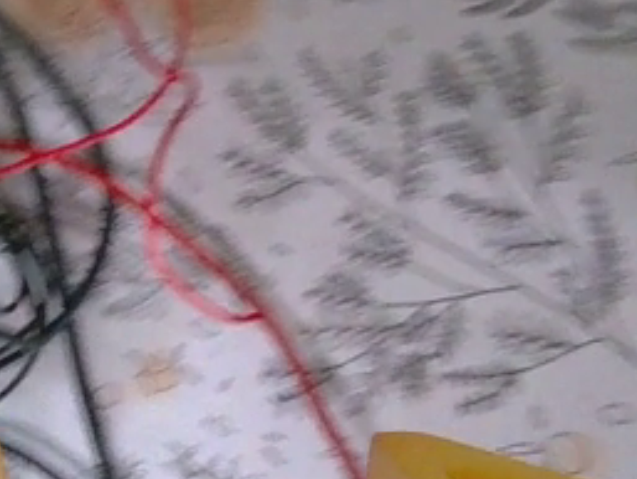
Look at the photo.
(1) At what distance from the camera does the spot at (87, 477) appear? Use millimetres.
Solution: 246 millimetres
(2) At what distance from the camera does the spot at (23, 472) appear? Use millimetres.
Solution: 249 millimetres
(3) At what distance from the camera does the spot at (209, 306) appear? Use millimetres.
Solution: 244 millimetres
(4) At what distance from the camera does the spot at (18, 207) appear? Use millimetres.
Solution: 253 millimetres
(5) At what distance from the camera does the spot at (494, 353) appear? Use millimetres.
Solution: 232 millimetres
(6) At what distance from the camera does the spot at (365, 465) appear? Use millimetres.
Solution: 236 millimetres
